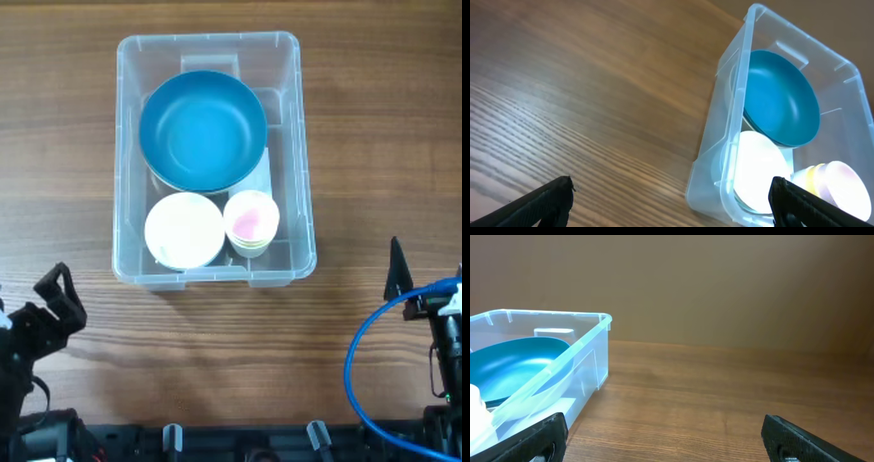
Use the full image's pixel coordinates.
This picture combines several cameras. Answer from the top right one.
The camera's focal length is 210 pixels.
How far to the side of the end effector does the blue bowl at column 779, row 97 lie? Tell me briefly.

Best guess: 23.3 centimeters to the right.

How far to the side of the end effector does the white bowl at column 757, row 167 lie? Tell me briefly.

Best guess: 12.7 centimeters to the right.

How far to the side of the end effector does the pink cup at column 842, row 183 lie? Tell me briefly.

Best guess: 23.5 centimeters to the right.

